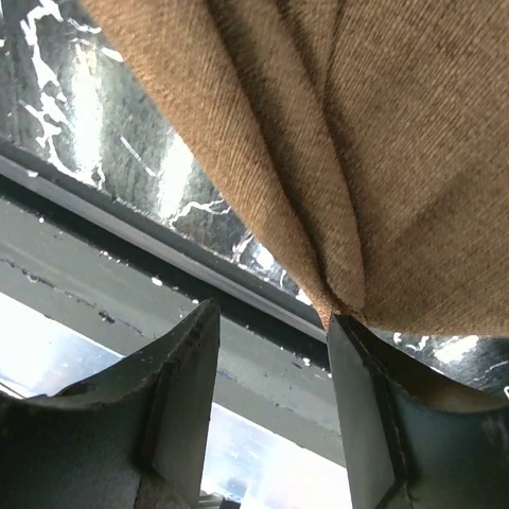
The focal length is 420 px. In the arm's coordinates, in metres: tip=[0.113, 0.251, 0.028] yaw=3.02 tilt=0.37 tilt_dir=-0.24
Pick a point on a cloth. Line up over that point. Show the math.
Cloth: pixel (410, 148)
Where the gripper would land: (289, 271)
Error right in the picture ≈ 0.034 m
Error up in the picture ≈ 0.071 m
Picture right, in the arm's axes = (cos(yaw), sin(yaw)) = (cos(3.02), sin(3.02)) = (-0.993, 0.121)
Picture up, in the arm's axes = (-sin(yaw), cos(yaw)) = (-0.121, -0.993)
Move = error right · picture right + error up · picture up = 0.034 · (-0.993, 0.121) + 0.071 · (-0.121, -0.993) = (-0.042, -0.066) m
Target = tip + move = (0.113, 0.251) + (-0.042, -0.066) = (0.071, 0.185) m
Length of the move = √((-0.042)² + (-0.066)²) = 0.078 m
Lined up before moving (within 0.02 m)? 0.078 ≥ 0.02, so no
